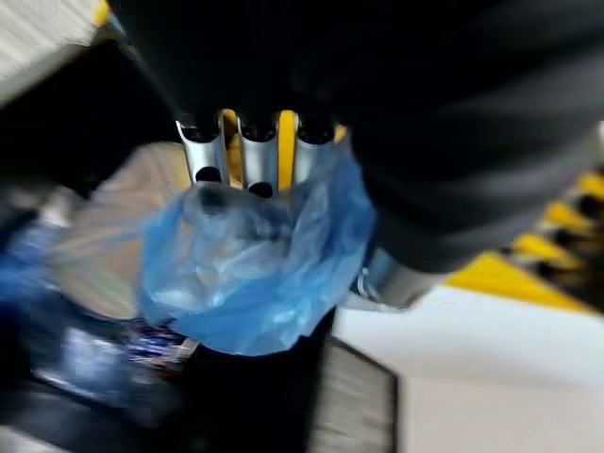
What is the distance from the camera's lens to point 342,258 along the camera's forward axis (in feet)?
0.34

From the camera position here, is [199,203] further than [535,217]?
Yes

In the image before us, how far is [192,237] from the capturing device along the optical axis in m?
0.11

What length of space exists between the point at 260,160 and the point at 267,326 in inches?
2.99

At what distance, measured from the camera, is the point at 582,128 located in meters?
0.04

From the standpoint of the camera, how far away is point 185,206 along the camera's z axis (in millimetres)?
113

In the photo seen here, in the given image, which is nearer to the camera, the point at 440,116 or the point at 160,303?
the point at 440,116

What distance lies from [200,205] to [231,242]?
19 mm

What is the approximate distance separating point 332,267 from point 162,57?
7.8cm

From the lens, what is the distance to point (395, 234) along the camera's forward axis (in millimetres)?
76

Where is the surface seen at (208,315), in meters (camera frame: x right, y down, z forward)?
(-0.037, 0.026, 0.108)

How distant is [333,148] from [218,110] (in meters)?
0.04

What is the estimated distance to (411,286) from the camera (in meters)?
0.09

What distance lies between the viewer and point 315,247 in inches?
4.17

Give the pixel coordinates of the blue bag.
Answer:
(249,260)

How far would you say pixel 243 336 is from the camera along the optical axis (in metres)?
0.11

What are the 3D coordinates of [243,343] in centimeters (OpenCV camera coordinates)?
(-2.5, 3.7, 11.1)
